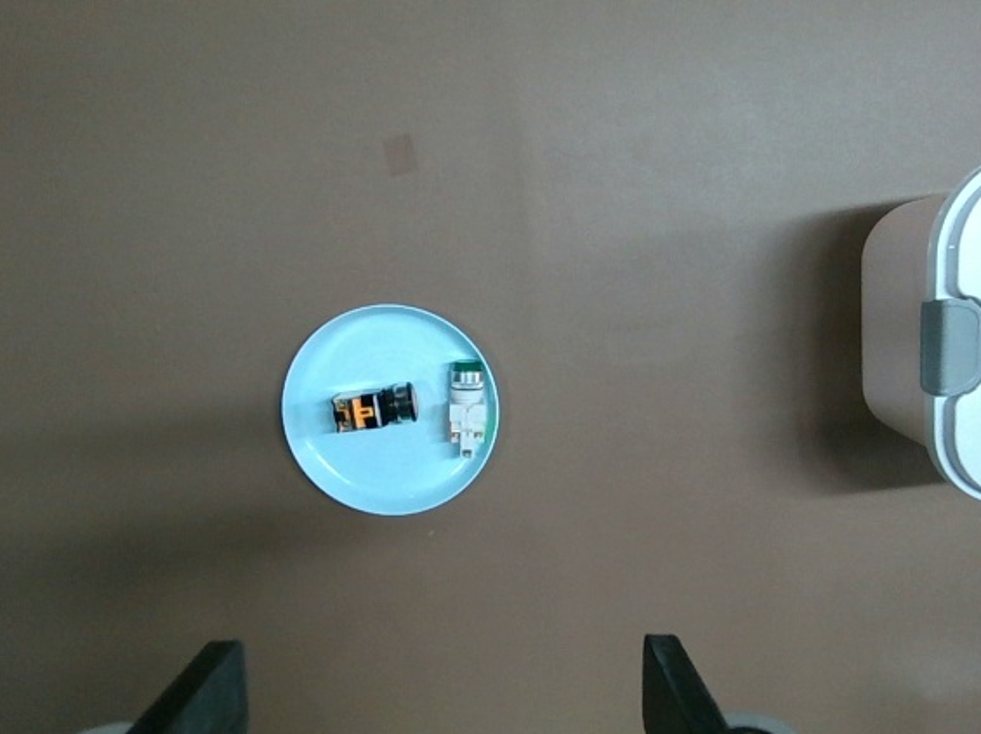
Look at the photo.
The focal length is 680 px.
what depth is the light blue plate located at (395, 469) at
1: 24 in
2: 46 in
3: 176 in
4: 90 in
Answer:
1
Quick check: width of the light blue plate located at (395, 469)?
1: 13 in
2: 7 in
Answer:
2
